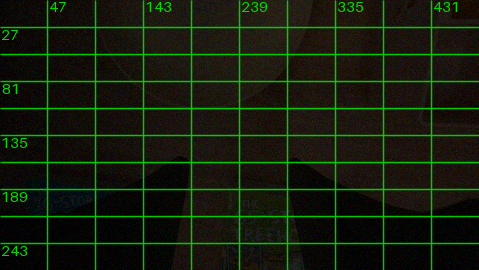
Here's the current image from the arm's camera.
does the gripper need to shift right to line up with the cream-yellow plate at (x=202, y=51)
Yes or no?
no

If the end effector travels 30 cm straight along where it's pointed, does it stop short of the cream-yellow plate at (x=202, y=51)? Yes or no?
no

